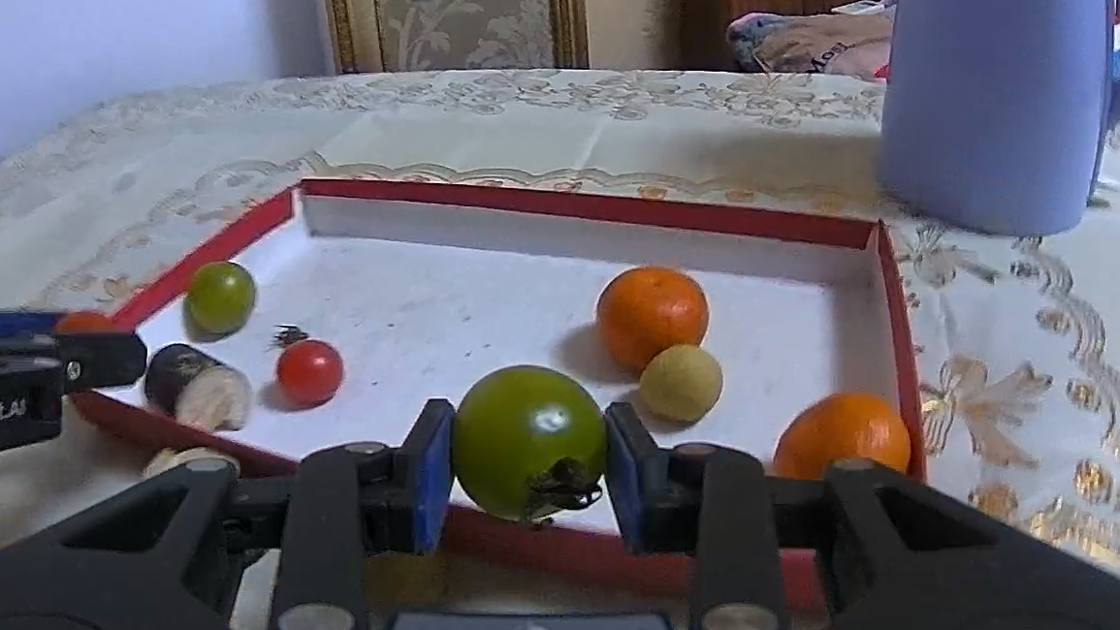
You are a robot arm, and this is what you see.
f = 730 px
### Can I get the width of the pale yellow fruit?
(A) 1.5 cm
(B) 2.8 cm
B

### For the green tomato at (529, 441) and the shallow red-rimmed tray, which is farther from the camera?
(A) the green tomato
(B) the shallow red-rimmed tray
B

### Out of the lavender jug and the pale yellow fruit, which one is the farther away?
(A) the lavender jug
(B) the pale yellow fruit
A

